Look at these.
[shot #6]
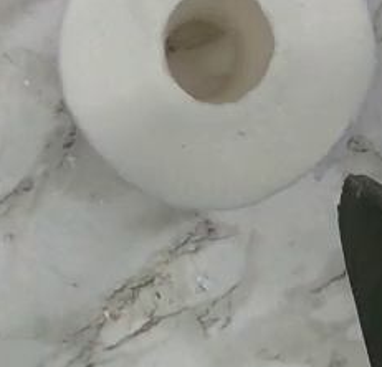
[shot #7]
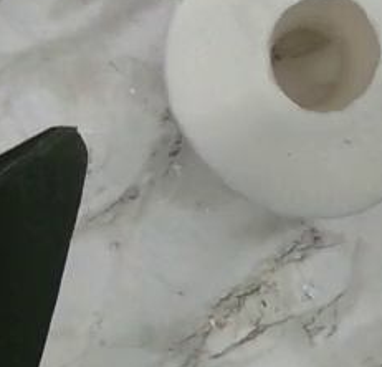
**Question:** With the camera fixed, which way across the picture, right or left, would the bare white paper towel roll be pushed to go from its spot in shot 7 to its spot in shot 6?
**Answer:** left

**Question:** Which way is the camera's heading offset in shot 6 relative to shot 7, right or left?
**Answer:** right

